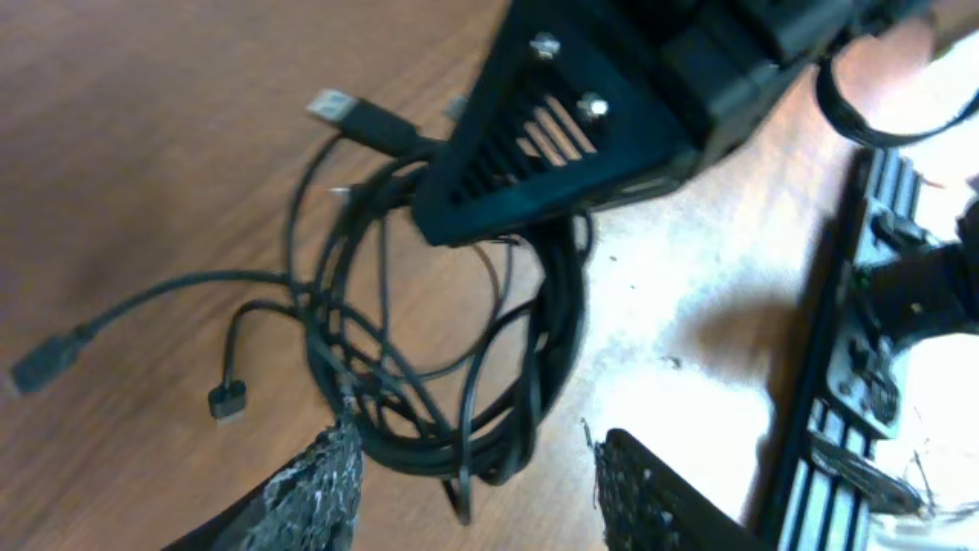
- Is the plug at pixel (x=225, y=398) within a radius of 0.26 m around the gripper fingertips?
- yes
